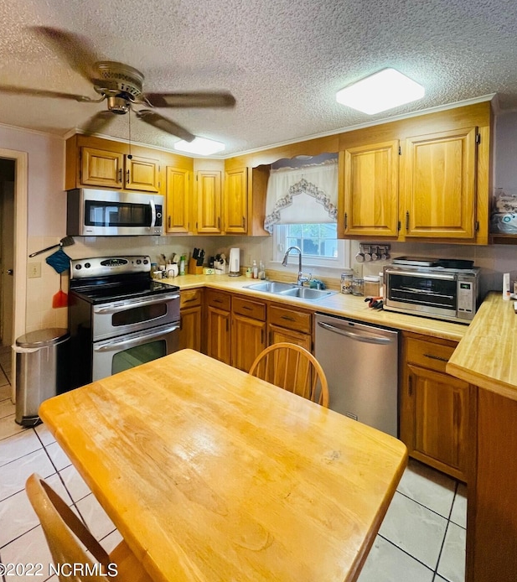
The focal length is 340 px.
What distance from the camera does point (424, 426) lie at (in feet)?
6.72

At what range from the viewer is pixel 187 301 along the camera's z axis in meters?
3.33

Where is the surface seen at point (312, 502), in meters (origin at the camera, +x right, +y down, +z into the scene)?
(0.13, 0.51, 0.81)

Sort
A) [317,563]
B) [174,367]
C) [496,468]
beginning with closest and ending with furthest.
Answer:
1. [317,563]
2. [496,468]
3. [174,367]

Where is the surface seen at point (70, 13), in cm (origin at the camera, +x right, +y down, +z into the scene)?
(-72, -106, 132)

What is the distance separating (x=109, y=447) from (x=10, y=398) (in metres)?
2.65

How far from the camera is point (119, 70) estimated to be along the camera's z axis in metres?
1.69

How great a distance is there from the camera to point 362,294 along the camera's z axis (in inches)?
114

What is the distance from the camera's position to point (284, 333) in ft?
9.01

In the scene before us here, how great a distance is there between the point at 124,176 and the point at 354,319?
92.1 inches

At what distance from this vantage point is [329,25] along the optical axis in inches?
54.0

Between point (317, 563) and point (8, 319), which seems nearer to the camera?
point (317, 563)

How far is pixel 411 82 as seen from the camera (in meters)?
1.81

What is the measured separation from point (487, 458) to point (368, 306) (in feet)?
4.69

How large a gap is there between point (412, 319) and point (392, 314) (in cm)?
15

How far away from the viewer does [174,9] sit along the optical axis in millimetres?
1293

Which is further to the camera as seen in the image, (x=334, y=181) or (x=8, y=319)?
(x=8, y=319)

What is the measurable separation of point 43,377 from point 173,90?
2.27m

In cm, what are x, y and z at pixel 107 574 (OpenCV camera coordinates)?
(-42, 78, 93)

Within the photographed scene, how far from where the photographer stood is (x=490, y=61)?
163 centimetres

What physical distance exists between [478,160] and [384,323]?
1.10m

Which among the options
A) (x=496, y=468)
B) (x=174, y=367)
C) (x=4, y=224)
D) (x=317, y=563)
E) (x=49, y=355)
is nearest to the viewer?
(x=317, y=563)

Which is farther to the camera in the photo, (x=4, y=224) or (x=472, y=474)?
(x=4, y=224)
